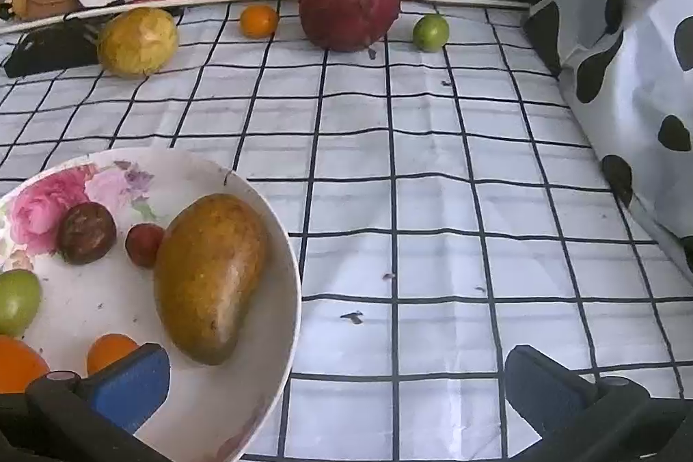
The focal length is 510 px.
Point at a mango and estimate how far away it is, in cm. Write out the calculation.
Position in the image: (211, 276)
Opposite edges: (176, 347), (236, 197)
Size in the image = √((236 − 176)² + (347 − 197)²) = 162 px
Physical size ≈ 7.0 cm
Depth = focal length × physical size / size in the image = 510 × 7.0 / 162 = 22.0 cm
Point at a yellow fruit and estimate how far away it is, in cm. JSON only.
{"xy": [136, 42], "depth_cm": 33.6}
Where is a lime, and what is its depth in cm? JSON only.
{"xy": [430, 31], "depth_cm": 36.4}
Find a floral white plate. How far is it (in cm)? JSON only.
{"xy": [98, 317], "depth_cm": 22.9}
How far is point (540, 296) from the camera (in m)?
0.236
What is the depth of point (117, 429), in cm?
7.2
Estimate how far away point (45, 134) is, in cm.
33.2
